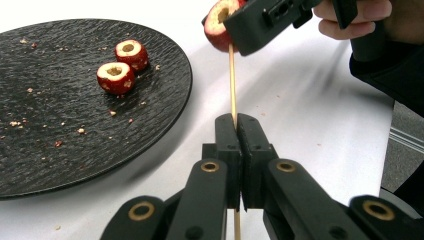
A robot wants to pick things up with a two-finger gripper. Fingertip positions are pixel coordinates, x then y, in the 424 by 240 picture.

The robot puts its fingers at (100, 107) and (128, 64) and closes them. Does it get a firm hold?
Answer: No

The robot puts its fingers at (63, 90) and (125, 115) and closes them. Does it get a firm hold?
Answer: No

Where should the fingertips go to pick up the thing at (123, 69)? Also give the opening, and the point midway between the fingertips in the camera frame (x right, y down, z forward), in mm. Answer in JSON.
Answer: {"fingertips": [[88, 84], [146, 83]], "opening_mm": 49, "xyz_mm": [-84, -32, 193]}

